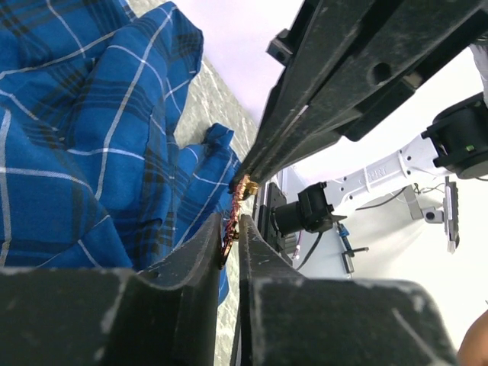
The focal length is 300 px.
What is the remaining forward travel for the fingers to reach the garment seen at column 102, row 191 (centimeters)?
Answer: 5.2
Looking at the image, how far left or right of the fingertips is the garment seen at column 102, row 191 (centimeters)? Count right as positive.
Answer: -9.8
